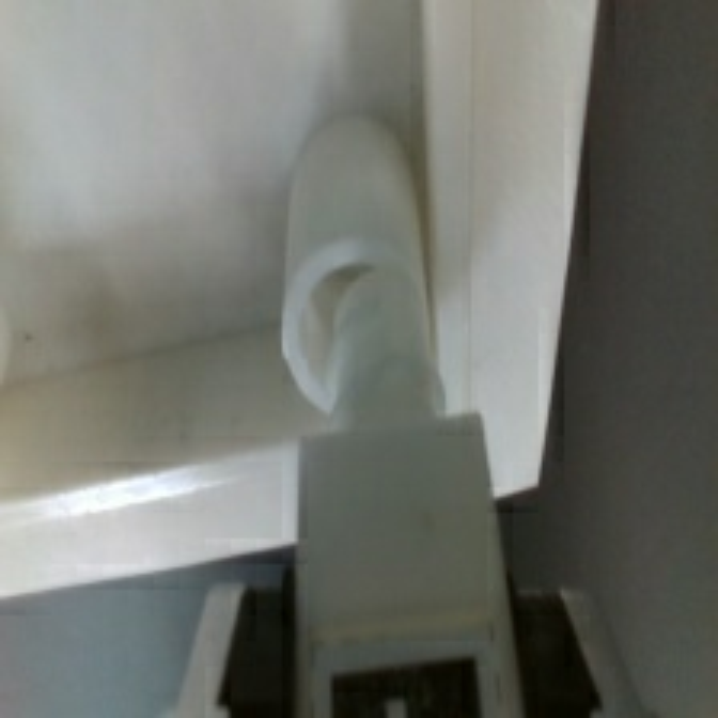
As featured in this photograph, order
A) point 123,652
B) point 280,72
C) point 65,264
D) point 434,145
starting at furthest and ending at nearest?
point 123,652 → point 65,264 → point 280,72 → point 434,145

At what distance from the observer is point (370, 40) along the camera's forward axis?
0.11 metres

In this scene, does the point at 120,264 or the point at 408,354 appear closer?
the point at 408,354

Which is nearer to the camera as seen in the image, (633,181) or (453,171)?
(453,171)

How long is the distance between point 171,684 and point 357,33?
0.22m

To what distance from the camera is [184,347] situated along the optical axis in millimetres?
150

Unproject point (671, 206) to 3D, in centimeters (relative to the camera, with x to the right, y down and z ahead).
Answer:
(8.6, -2.3, 14.2)

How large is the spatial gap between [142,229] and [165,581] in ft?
0.36

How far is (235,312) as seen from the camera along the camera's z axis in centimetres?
14.5

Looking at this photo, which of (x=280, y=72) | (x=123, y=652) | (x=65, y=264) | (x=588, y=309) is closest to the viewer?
(x=280, y=72)

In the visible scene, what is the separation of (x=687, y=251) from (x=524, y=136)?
3.34 inches

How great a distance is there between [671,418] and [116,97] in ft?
0.61

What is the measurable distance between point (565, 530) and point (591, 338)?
2.60 inches

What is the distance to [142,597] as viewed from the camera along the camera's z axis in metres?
0.22

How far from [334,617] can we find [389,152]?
7.0 centimetres

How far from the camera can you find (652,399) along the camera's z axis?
178 mm

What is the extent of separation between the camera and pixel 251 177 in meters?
0.13

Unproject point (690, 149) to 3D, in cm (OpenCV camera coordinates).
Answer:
(8.7, -3.1, 13.5)

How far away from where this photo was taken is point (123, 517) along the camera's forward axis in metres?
0.14

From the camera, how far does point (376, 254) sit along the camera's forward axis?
0.10 m

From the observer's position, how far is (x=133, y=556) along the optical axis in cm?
14.9

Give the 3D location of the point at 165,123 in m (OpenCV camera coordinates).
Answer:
(-0.047, -0.031, 0.120)

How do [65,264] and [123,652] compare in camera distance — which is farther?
[123,652]
